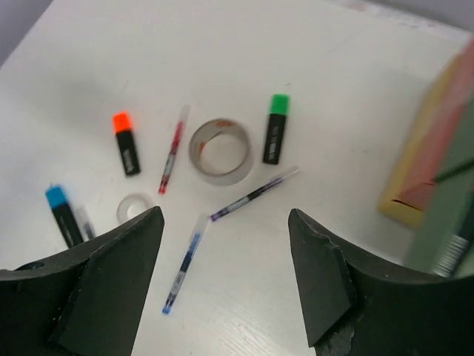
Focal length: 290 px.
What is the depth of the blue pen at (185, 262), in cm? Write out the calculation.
True size ~ 14.1 cm
Edges: (164, 313), (205, 215)
Size in the image = sqrt((205 - 164)**2 + (313 - 215)**2) = 106 px
Depth = focal length * true size / size in the image = 290 * 14.1 / 106 = 38.6 cm
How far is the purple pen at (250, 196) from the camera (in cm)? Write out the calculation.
True size ~ 14.1 cm
Edges: (212, 220), (297, 168)
Size in the image = sqrt((297 - 212)**2 + (220 - 168)**2) = 100 px
Depth = focal length * true size / size in the image = 290 * 14.1 / 100 = 40.9 cm
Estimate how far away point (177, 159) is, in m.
0.442
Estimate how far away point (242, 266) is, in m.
0.390
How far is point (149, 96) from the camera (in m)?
0.478
